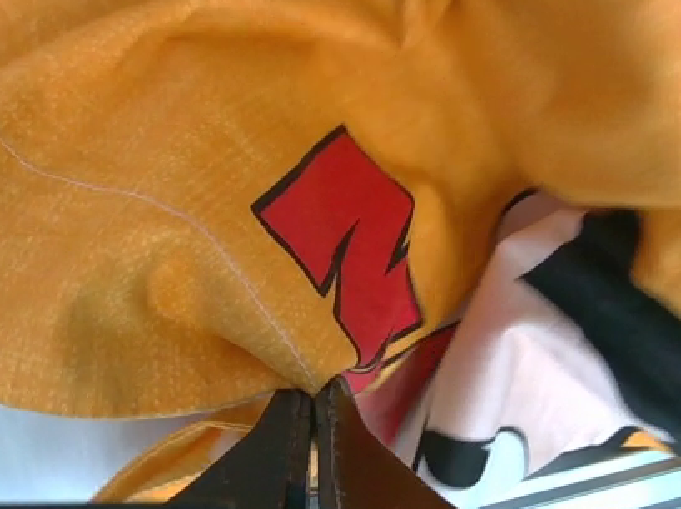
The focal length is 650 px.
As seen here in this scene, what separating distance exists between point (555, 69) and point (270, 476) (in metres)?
0.147

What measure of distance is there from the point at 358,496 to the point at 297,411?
0.037 metres

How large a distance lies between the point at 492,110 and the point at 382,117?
0.113 ft

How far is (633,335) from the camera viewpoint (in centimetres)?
19.9

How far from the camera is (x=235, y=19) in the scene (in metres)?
0.178

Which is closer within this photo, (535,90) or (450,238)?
(535,90)

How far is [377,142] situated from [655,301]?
0.318 feet

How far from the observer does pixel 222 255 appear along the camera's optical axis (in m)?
0.158

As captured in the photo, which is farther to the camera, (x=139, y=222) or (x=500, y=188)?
(x=500, y=188)

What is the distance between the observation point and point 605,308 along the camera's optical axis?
0.651ft

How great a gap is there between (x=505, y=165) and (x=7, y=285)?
0.153 m

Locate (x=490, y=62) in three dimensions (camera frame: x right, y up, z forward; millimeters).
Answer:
(44, 56, 197)

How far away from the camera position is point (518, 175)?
219 millimetres

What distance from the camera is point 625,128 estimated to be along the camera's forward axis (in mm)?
180

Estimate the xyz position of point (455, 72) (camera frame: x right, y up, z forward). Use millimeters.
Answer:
(35, 55, 204)

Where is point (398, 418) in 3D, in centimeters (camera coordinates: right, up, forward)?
(2.0, -5.6, 21.9)

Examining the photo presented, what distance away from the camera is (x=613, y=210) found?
0.202 metres

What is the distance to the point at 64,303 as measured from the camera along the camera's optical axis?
0.159 metres

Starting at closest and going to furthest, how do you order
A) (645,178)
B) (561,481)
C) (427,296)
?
(645,178) → (427,296) → (561,481)

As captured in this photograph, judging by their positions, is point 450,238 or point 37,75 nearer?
point 37,75

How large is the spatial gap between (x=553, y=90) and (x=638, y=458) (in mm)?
217

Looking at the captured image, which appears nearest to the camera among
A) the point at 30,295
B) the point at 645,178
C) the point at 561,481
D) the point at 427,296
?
the point at 30,295

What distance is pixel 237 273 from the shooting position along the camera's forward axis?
0.156 m
